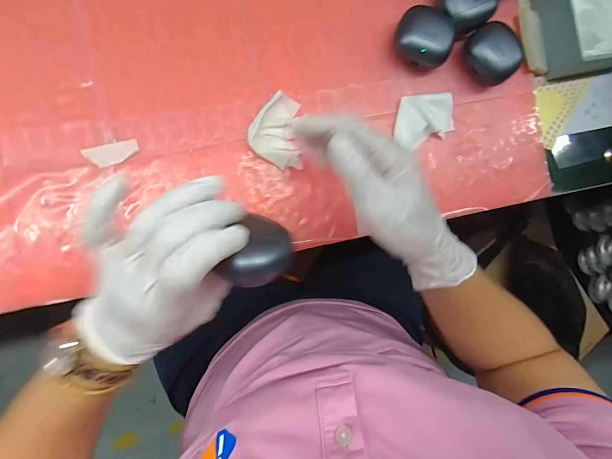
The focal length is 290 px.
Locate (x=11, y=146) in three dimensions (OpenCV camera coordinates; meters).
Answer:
(-0.258, -0.073, 0.258)

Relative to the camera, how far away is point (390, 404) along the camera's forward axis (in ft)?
0.70

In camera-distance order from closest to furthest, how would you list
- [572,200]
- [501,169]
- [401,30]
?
[401,30]
[501,169]
[572,200]

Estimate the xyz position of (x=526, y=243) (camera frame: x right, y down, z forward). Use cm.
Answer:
(42.3, 2.7, 56.6)

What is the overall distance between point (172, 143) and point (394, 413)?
0.29 m

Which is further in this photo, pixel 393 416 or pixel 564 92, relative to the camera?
pixel 564 92

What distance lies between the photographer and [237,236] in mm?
156

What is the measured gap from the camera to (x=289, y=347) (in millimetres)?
328

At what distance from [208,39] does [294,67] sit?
0.09 metres

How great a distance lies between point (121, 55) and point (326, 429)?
356 mm

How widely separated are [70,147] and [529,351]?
45.8cm

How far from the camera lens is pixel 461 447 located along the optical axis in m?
0.18

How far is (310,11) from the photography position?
0.29 metres

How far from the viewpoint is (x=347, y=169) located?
0.622 ft

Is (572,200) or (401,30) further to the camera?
(572,200)

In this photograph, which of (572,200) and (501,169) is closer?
(501,169)

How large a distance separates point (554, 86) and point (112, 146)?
0.48m

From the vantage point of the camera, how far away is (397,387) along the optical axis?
222 mm

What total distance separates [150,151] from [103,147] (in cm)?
4.0

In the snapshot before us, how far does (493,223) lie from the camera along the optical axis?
581 mm

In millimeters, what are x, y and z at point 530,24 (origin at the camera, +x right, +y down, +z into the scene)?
(253, -230, 331)

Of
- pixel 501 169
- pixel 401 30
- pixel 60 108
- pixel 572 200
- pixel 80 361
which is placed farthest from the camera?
pixel 572 200

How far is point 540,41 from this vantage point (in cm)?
33.3
